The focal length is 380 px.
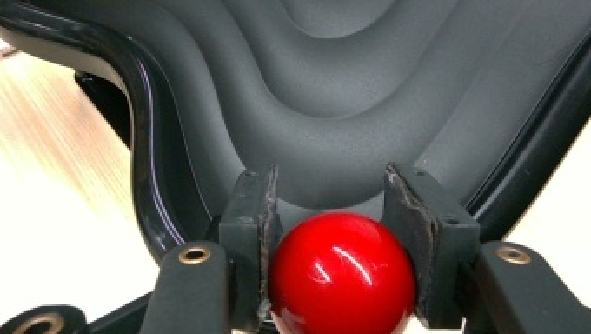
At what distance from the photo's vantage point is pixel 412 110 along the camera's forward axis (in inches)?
6.04

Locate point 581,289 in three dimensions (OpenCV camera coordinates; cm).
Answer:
(16.7, 7.2, 21.7)

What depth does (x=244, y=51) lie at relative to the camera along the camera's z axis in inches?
6.98

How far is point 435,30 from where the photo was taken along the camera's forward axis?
159 millimetres

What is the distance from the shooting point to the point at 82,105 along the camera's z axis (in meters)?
0.28

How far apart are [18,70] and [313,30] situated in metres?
0.26

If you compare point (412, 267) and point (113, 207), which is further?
point (113, 207)

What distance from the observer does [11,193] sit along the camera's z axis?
0.811 feet

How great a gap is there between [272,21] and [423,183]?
4.73 inches

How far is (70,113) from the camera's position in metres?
0.28

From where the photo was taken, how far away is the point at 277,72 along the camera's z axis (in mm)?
173

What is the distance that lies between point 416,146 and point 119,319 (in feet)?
0.39

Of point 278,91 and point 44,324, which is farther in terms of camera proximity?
point 278,91

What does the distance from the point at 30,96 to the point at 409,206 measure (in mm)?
311

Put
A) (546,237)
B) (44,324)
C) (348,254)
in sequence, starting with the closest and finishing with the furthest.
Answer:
(44,324), (348,254), (546,237)

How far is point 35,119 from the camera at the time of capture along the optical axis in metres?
0.28

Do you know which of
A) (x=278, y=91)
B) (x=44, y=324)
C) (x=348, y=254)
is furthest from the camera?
(x=278, y=91)

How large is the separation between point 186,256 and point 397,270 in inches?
1.67

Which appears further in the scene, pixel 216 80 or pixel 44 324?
pixel 216 80

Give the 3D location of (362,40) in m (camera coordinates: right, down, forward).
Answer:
(0.030, -0.056, 0.168)

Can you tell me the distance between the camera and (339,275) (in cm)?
7.5

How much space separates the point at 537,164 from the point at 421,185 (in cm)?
4.0

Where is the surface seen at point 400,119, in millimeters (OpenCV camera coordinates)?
(43, -19, 154)
